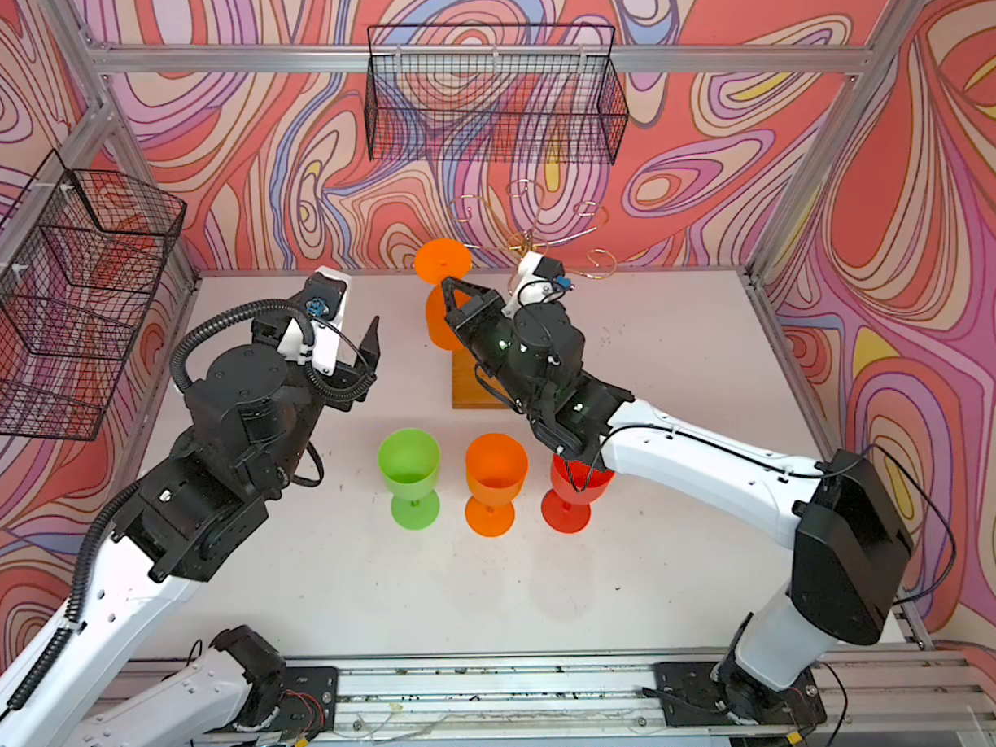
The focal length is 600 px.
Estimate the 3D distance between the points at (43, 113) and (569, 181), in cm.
85.4
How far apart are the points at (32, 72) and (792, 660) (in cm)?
115.5
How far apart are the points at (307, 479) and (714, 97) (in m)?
0.92
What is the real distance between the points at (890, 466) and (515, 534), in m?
0.58
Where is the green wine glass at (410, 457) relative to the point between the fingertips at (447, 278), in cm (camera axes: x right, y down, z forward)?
-5.2, 24.4, 8.5
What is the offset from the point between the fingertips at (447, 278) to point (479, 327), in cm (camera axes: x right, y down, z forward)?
3.7, 6.2, -7.9
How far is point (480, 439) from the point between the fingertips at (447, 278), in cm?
22.3
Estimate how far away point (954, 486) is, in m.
0.79
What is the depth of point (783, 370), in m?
1.09
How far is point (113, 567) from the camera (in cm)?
41.8
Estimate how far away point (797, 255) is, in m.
1.16
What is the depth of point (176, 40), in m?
0.92
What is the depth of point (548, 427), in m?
0.60
